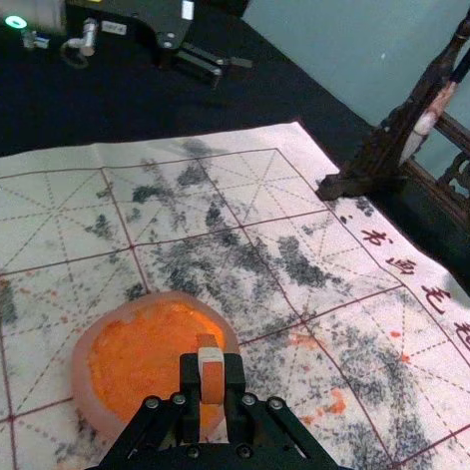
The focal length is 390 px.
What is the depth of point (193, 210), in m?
0.349
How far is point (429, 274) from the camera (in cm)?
32.9
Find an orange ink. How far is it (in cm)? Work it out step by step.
Position in the image: (140, 360)
Endpoints: (97, 397), (195, 310)
Size in pixels = √((195 - 97)² + (397 - 310)²) = 131 px
Real size ≈ 8.1 cm
Distance from the camera = focal length · real size / size in pixels = 390 · 8.1 / 131 = 24.1 cm
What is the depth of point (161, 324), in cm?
25.2
